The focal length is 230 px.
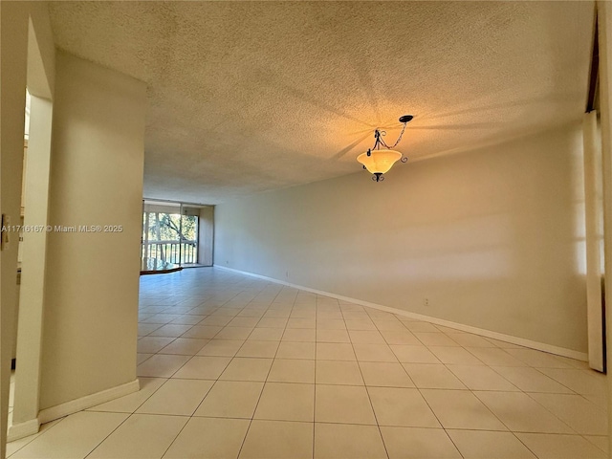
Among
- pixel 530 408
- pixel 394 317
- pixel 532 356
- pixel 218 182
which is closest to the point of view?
pixel 530 408

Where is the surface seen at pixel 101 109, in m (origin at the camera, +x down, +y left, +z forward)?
(-0.85, 1.45, 1.60)

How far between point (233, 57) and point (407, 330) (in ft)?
11.4

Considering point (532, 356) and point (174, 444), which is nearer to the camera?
point (174, 444)

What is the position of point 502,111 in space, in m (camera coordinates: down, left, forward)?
(-1.14, -1.90, 2.18)

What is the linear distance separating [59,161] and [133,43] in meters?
0.90

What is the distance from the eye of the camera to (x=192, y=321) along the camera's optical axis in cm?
321

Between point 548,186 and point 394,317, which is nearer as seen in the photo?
point 548,186

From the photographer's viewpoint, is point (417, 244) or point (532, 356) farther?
point (417, 244)

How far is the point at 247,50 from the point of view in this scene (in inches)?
58.5

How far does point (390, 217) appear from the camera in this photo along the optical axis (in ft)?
12.6

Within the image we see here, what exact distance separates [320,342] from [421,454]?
144 cm

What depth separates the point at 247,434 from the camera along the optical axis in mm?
1370

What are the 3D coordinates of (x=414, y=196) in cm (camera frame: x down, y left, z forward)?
(-52, -172, 358)

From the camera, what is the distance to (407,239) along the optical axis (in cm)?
364

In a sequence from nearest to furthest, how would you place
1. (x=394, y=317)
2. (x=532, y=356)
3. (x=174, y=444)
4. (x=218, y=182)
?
(x=174, y=444)
(x=532, y=356)
(x=394, y=317)
(x=218, y=182)

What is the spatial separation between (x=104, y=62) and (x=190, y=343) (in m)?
2.65

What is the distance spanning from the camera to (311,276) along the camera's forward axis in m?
5.14

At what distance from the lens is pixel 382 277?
3.90 m

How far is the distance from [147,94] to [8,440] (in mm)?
2485

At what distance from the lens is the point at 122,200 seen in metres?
1.66

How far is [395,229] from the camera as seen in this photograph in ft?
12.4

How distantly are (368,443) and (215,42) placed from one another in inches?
103
